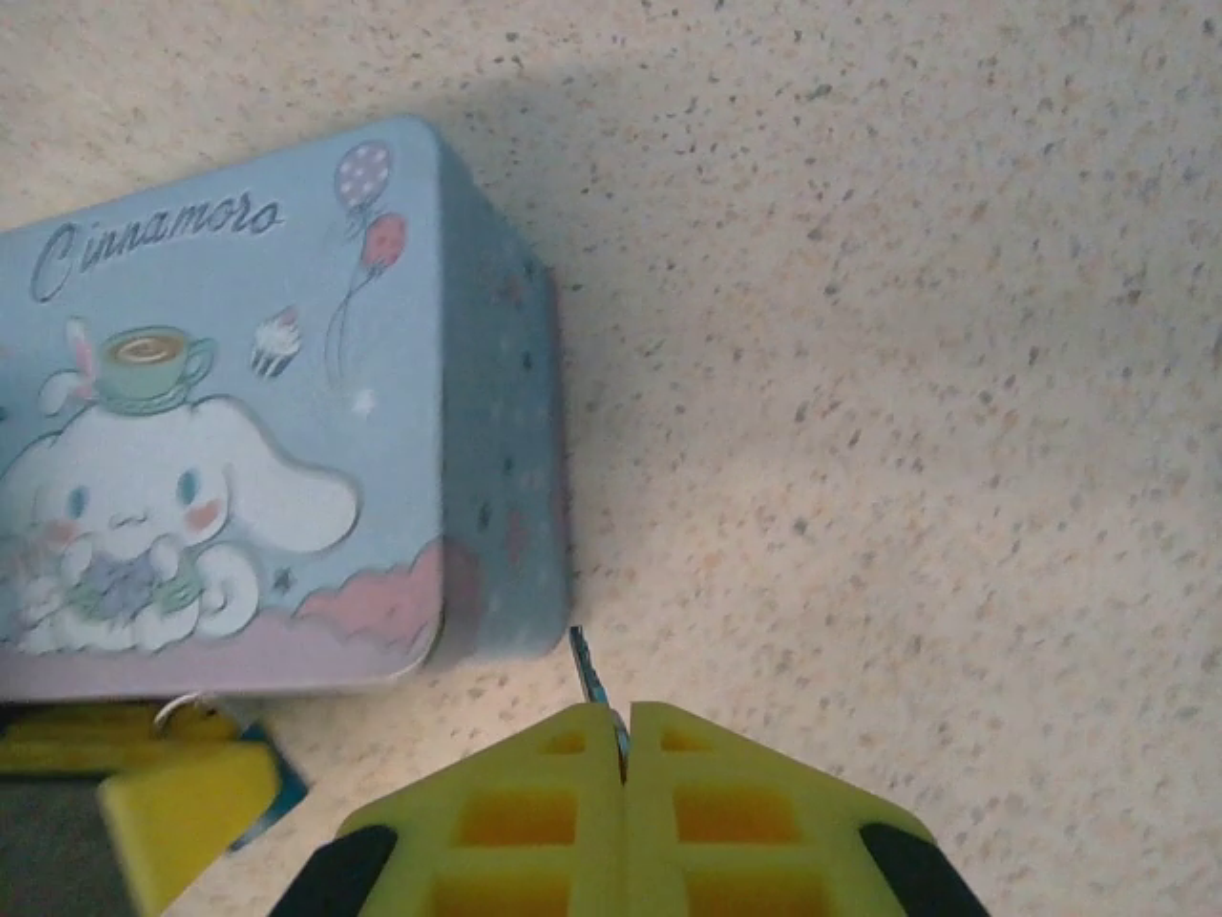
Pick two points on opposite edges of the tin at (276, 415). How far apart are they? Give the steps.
Actual size: about 12.3 cm
Endpoints: (266, 155), (287, 691)
Size in pixels = sqrt((287 - 266)^2 + (691 - 155)^2) = 536 px
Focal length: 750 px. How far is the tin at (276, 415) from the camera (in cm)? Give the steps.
Depth = focal length * actual size / size in pixels = 750 * 12.3 / 536 = 17.2 cm
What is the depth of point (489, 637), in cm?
17.1
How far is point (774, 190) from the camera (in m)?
0.221
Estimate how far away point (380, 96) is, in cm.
26.9
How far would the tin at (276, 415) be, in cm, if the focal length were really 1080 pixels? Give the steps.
Depth = focal length * actual size / size in pixels = 1080 * 12.3 / 536 = 24.8 cm
